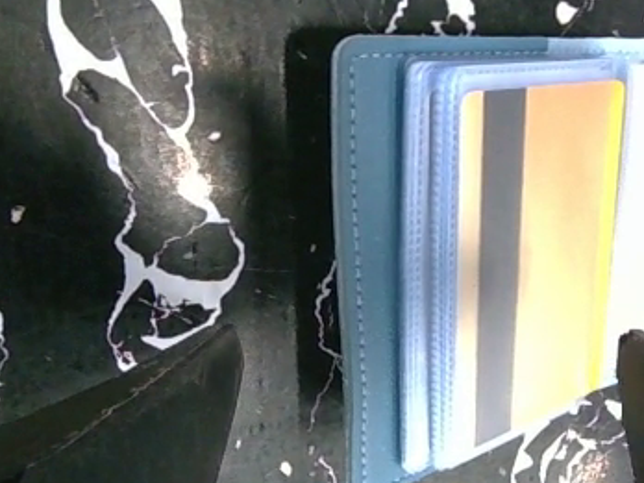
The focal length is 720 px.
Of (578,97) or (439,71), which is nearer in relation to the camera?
(439,71)

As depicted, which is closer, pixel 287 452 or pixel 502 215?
pixel 502 215

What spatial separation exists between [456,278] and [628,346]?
0.130 ft

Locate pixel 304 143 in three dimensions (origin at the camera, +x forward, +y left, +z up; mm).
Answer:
(160, 3, 21)

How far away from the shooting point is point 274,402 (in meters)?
0.174

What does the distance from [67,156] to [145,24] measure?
1.13 inches

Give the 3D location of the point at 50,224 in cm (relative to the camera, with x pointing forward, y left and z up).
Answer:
(14.7, 5.1, 0.3)

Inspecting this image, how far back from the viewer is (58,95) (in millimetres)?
141

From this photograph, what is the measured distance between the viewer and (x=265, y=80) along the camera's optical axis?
0.503 ft

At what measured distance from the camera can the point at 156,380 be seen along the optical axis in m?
0.114

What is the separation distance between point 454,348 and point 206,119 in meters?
0.073

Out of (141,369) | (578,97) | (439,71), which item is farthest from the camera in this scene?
(578,97)

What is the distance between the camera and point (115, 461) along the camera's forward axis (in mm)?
97

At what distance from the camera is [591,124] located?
0.167 m

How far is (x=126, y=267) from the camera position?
154 mm

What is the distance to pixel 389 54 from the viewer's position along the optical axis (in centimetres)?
14.2

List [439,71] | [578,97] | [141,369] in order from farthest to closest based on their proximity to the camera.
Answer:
1. [578,97]
2. [439,71]
3. [141,369]

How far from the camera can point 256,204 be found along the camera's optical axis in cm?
16.0

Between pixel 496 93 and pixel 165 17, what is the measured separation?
6.7 cm

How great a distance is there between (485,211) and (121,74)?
7.8 centimetres

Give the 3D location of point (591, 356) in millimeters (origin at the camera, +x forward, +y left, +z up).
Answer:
(186, -72, -31)

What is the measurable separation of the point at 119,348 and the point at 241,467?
0.043 metres
